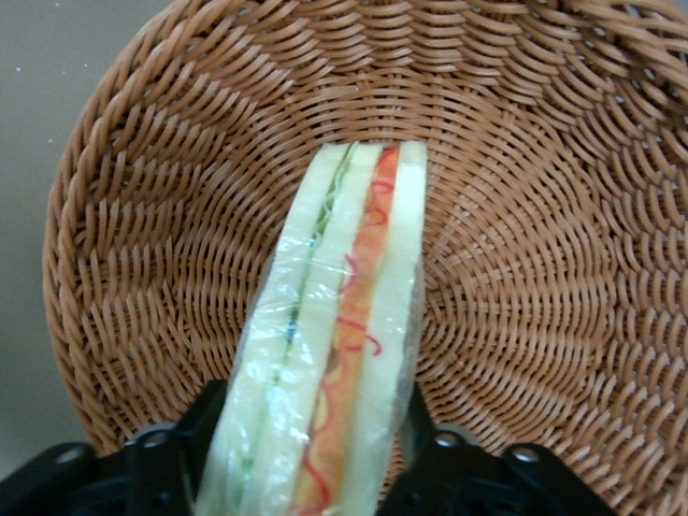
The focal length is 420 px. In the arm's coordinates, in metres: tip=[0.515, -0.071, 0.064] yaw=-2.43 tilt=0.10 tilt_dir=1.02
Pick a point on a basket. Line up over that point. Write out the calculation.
Basket: at (545, 106)
Spot straight below the gripper: (316, 397)
Gap right in the picture ~ 0.094 m
Gap up in the picture ~ 0.113 m
Picture right, in the arm's axes = (cos(yaw), sin(yaw)) = (cos(-2.43), sin(-2.43)) = (-0.757, -0.653)
Picture up, in the arm's axes = (-sin(yaw), cos(yaw)) = (0.653, -0.757)
Move = gap right * picture right + gap up * picture up = 0.094 * (-0.757, -0.653) + 0.113 * (0.653, -0.757) = (0.003, -0.147) m
Target = tip + move = (0.515, -0.071) + (0.003, -0.147) = (0.518, -0.218) m
Length of the move = sqrt(0.003**2 + (-0.147)**2) = 0.147 m
Lined up before moving (within 0.02 m)? 0.147 >= 0.02, so no
